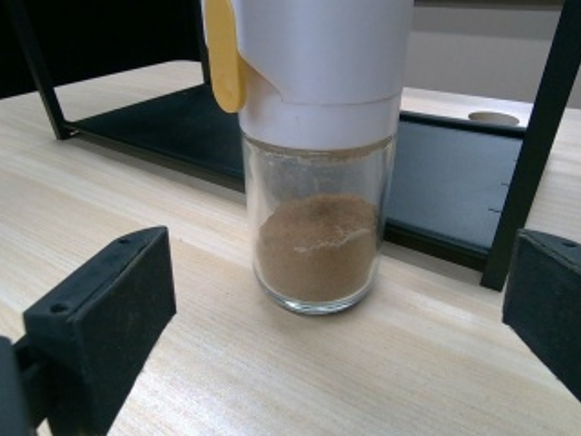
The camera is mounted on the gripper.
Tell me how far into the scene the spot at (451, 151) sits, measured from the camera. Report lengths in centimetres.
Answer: 29.9 centimetres
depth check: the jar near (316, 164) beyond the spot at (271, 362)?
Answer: No
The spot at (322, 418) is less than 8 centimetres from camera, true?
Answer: No
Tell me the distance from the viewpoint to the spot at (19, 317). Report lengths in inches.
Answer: 7.4 inches
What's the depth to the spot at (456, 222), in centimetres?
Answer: 22.2 centimetres
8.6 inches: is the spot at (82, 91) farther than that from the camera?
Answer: Yes
